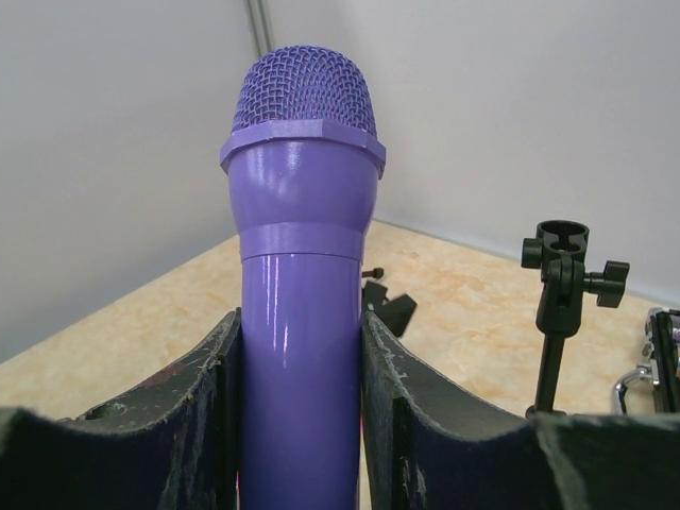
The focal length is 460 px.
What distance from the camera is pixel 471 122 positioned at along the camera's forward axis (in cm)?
68.1

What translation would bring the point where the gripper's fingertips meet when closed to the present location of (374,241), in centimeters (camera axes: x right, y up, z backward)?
(7.1, 4.5, -66.3)

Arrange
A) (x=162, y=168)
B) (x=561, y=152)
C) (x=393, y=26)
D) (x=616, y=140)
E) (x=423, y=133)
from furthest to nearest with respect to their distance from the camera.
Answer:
(x=162, y=168) > (x=423, y=133) > (x=393, y=26) > (x=561, y=152) > (x=616, y=140)

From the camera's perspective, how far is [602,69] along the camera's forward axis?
539mm

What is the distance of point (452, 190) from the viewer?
762 mm

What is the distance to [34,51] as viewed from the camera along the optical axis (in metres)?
0.63

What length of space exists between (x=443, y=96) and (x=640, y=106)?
255 mm

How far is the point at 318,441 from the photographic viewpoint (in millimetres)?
115

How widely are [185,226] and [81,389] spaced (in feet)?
1.24

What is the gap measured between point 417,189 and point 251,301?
0.71m

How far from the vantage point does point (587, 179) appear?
60.8 cm

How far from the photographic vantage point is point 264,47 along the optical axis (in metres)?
0.88

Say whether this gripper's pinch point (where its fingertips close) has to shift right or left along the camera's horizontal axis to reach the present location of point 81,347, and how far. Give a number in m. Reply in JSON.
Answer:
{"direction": "left", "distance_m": 0.373}

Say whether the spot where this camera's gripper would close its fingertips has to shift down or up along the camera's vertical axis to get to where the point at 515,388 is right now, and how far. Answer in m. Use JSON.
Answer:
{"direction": "down", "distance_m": 0.122}

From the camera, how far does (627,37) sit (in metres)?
0.51

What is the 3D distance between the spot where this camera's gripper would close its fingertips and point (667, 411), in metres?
0.42

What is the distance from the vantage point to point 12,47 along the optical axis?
60.5cm

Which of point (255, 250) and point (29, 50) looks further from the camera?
point (29, 50)

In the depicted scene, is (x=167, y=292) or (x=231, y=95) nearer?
(x=167, y=292)

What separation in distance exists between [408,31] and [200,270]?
515 mm

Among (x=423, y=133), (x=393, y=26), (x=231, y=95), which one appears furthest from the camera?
(x=231, y=95)

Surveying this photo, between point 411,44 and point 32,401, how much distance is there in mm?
726

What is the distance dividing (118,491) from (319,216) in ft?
0.27

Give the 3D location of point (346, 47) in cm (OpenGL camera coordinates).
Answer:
(1.0, 34.8, -77.1)

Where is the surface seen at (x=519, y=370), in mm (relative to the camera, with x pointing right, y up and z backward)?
(199, -129, -522)

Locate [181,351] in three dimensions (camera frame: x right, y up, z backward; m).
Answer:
(-0.221, -0.133, -0.624)

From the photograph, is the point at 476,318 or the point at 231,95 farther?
the point at 231,95
